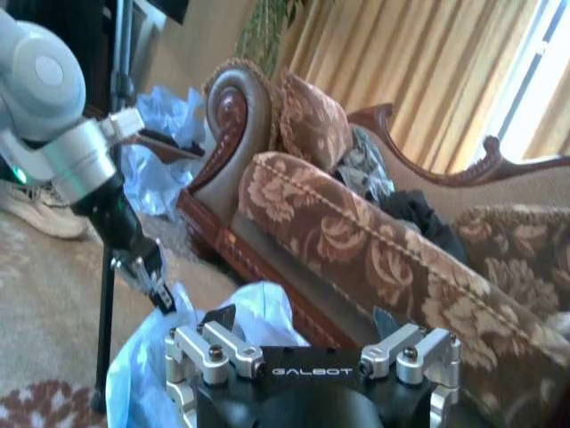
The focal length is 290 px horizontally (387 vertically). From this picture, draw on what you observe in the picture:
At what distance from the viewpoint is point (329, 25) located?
8.327ft

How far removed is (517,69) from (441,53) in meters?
0.494

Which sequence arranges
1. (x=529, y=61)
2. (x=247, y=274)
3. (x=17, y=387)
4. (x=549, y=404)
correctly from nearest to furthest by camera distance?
1. (x=17, y=387)
2. (x=549, y=404)
3. (x=247, y=274)
4. (x=529, y=61)

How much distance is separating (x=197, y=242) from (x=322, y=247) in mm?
602

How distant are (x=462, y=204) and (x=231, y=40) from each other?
243.7 centimetres

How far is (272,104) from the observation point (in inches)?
43.55

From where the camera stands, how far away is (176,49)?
250.9 centimetres

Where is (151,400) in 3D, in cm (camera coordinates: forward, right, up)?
(27.8, -13.2, -13.1)

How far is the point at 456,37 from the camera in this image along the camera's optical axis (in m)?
2.098

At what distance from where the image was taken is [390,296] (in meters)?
0.782

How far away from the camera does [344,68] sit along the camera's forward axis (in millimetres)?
2460

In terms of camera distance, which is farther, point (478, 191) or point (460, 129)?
point (460, 129)

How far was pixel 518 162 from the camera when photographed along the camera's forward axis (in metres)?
1.503

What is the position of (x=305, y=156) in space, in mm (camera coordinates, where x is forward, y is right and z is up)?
(1105, 65, 180)

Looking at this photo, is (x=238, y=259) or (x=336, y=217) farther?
(x=238, y=259)

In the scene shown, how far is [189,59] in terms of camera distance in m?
2.630

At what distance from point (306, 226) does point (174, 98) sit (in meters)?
1.240
